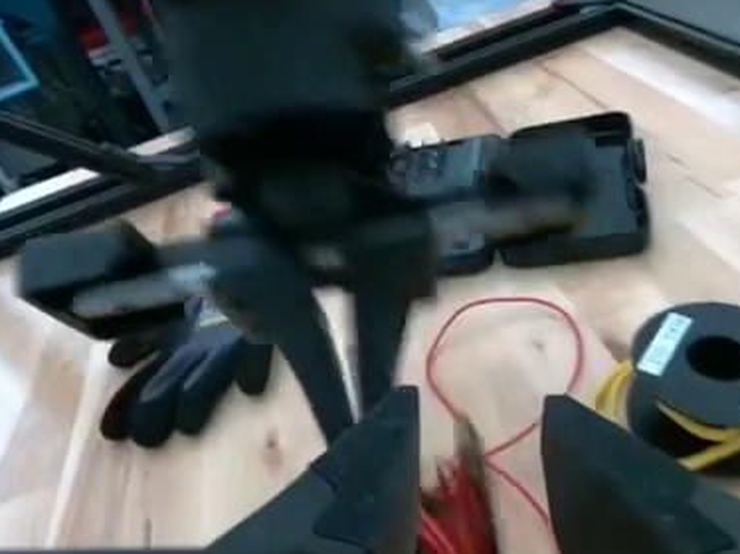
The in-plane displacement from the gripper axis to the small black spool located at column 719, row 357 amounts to 11 centimeters right and 6 centimeters down.
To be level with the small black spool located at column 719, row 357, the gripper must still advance 14 centimeters.
